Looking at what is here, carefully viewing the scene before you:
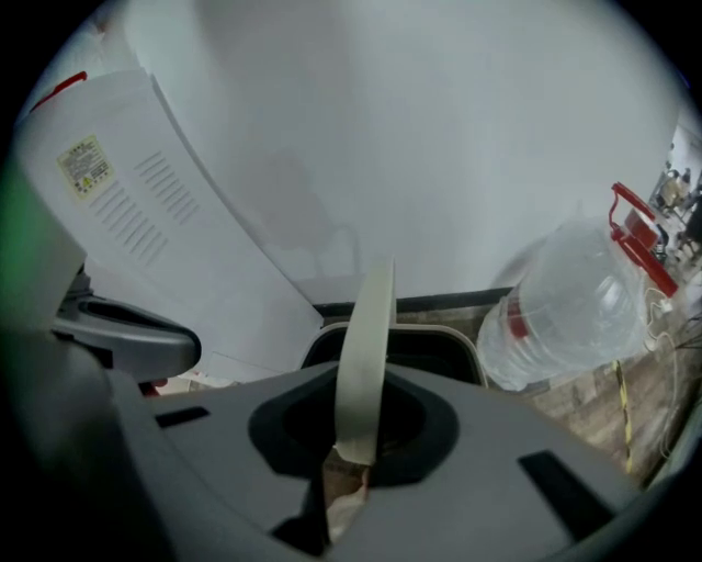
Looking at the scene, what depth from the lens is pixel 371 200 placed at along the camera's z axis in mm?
259

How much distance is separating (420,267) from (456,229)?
0.125 m

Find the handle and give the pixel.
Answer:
(364, 339)

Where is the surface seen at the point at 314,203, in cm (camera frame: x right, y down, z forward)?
(-7.1, -13.4, 26.7)

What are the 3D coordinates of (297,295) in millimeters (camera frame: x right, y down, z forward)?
(-174, 46, 488)

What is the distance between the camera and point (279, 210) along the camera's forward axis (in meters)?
0.277

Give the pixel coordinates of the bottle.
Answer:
[576,302]

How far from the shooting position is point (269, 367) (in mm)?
337

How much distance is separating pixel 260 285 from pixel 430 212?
1.244 feet

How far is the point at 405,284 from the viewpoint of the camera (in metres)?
0.450

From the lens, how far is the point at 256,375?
29.5 centimetres

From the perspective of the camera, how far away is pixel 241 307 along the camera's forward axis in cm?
28.7

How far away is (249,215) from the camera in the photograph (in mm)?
282

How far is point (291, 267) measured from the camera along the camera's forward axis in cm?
41.3

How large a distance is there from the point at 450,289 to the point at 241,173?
0.568m

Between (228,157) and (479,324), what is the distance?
772 mm

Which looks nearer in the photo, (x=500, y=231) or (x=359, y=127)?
(x=359, y=127)

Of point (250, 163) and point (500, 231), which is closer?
point (250, 163)
